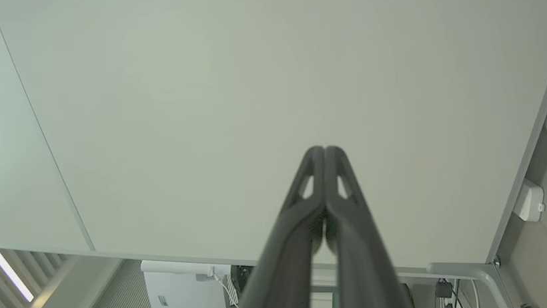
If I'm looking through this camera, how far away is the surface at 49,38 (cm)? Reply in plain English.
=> In camera coordinates, the surface at 49,38 has a depth of 72.1 cm.
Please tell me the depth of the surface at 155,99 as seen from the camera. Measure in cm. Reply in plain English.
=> In this image, the depth of the surface at 155,99 is roughly 76.5 cm.
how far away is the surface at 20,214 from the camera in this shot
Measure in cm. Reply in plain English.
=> The estimated depth of the surface at 20,214 from the camera is 106.3 cm.
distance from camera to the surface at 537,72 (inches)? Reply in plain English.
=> From where the picture was taken, the surface at 537,72 is about 22.7 in away.
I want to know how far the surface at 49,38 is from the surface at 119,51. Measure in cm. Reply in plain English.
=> The vector from the surface at 49,38 to the surface at 119,51 has a length of 14.4 cm.
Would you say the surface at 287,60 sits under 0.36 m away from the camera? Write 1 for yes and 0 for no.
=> 0
